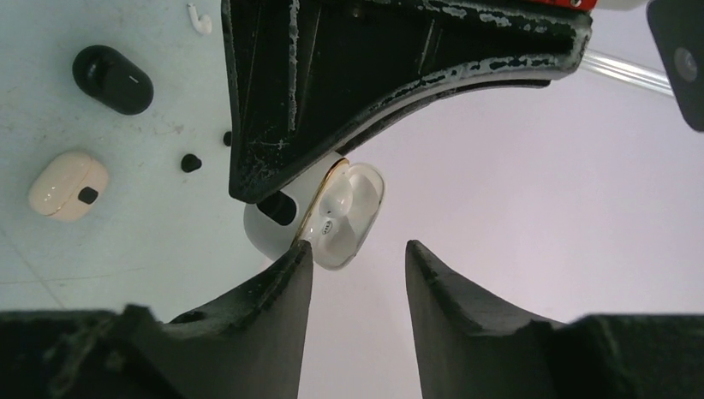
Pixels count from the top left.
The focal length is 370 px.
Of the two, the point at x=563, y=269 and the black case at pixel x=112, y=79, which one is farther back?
the point at x=563, y=269
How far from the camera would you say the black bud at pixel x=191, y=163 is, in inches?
~16.6 in
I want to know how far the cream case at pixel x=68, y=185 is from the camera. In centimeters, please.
~27.2 cm
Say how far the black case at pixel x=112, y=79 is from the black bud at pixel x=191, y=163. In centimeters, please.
~15.6 cm
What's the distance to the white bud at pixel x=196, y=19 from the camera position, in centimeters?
~35.5 cm
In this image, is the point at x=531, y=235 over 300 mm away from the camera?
yes
